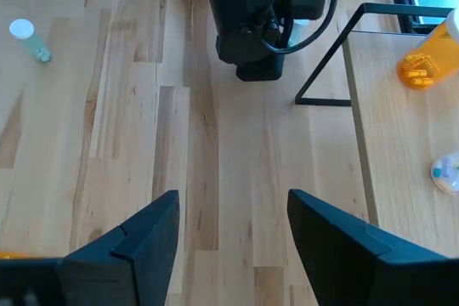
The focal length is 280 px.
Question: In a depth map coloured red for near and blue for far, would the white cap at pixel <22, 28> be bluer than the bottle at pixel <447, 51>?
Answer: yes

Question: Would it be wrong to deny that the white cap at pixel <22, 28> is to the left of the bottle at pixel <447, 51>, from the camera's perspective?
Answer: yes

Question: Rotate this picture by 180°. Which side is the bottle at pixel <447, 51> on relative to the white cap at pixel <22, 28>, right or left?
Answer: left

Question: If you ran a tape measure from the lens to each object, which of the white cap at pixel <22, 28> or the bottle at pixel <447, 51> would give the smaller reading?
Answer: the bottle

